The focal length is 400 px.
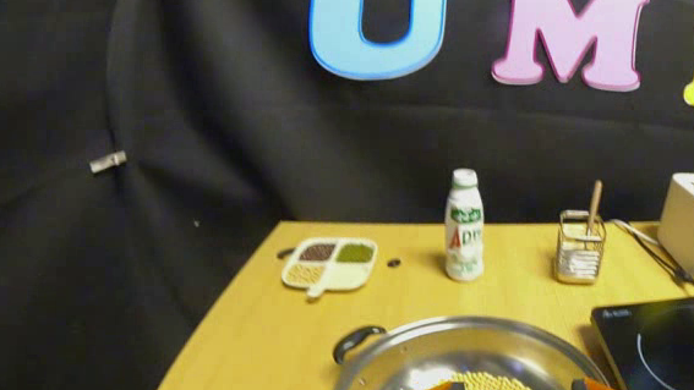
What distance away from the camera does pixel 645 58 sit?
0.645 metres

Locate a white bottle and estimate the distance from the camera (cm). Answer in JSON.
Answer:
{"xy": [465, 226], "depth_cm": 57.9}

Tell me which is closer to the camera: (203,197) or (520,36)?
(520,36)

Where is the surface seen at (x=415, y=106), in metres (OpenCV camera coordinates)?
(0.135, -0.209, 0.798)

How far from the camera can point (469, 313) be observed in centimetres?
53.1

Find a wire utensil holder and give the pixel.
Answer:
[580,246]

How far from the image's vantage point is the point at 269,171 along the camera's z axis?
0.899 metres

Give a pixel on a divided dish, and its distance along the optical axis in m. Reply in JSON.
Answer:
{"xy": [329, 262], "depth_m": 0.706}

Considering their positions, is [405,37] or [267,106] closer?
[405,37]

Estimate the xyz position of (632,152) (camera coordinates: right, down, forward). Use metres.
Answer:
(0.649, -0.124, 0.727)

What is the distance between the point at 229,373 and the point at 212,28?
0.771 meters

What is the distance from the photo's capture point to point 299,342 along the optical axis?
0.533m

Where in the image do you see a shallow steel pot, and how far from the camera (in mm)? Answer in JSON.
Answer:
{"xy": [448, 358], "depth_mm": 413}

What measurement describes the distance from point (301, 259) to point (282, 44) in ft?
1.639

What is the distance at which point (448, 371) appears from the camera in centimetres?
40.5

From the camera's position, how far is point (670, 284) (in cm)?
47.0

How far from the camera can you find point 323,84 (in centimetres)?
81.4

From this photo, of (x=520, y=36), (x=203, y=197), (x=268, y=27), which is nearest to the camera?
(x=520, y=36)

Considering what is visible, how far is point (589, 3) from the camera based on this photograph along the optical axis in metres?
0.638

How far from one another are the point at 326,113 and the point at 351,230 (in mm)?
290

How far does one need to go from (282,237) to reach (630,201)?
0.838m
